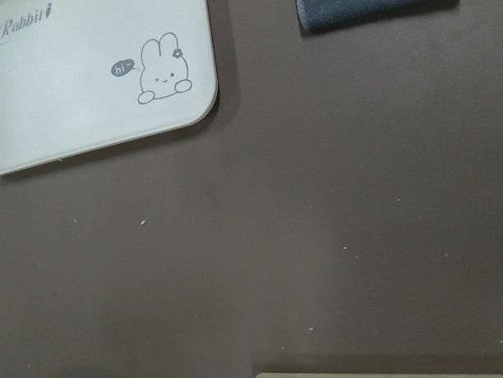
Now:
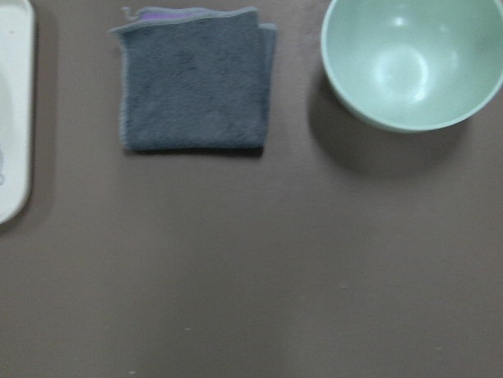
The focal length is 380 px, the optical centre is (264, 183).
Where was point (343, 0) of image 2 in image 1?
out of view
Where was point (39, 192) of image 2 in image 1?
[225, 90]
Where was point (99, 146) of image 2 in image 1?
[275, 35]
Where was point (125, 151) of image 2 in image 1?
[303, 32]
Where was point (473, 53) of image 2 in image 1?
out of view
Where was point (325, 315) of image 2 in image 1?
out of view
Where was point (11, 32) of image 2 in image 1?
out of view
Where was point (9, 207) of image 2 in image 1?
[201, 107]
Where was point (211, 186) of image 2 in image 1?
[403, 49]
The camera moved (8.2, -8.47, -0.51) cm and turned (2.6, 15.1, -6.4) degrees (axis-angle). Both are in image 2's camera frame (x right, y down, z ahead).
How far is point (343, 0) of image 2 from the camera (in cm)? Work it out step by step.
In image 1: out of view, so can't triangulate
Depth by eye ≈ 28.8 cm
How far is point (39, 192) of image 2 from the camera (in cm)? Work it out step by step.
In image 1: (225, 90)
Lens distortion: small
Corrected for the turn = (225, 90) rotated by (-2.6, -15.1, 6.4) degrees = (130, 93)
Parallax in y = 93 − 192 = -99 px
Pixels from centre = 93 − 183 = -90 px
Depth = (focal length × move down − pixels from centre × move ahead) ÷ parallax = (380 × (-8.47) − (-90) × (-0.51)) ÷ (-99) = (-3218.6 − 45.9) ÷ (-99) = -3264.5 ÷ (-99) = 33.0 cm
